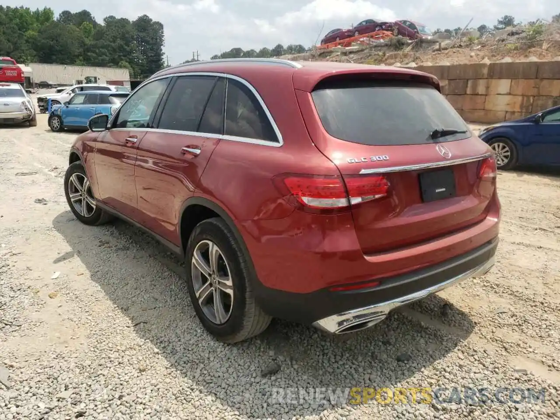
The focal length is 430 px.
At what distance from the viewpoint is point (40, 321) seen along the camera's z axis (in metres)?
3.20

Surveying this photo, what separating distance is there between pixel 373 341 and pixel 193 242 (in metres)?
1.41

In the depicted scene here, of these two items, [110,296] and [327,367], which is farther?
[110,296]

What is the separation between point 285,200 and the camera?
2250mm

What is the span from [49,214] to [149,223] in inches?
112

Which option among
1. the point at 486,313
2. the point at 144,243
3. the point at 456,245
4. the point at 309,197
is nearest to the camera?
the point at 309,197

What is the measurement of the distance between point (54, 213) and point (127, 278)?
102 inches

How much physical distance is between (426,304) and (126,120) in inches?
127

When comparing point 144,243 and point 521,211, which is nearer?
point 144,243

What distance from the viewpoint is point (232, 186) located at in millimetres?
2557

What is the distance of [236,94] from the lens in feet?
9.53

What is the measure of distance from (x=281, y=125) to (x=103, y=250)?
290 centimetres

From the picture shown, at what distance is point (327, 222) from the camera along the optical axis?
217 centimetres

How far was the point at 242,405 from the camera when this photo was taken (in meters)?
2.37

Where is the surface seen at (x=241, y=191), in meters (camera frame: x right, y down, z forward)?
(-0.22, -0.10, 2.48)

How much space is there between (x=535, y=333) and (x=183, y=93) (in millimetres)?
3160

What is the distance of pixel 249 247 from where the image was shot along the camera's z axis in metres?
2.45

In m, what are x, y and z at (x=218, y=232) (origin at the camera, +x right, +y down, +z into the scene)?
(-0.38, 0.14, 2.67)

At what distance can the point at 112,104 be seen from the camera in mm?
15102

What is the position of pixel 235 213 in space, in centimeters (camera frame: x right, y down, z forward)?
(-26, 2, 252)

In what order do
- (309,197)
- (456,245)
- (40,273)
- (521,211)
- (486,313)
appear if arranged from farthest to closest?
(521,211)
(40,273)
(486,313)
(456,245)
(309,197)

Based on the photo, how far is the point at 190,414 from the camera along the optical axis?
7.57 ft

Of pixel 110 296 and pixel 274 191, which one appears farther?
pixel 110 296
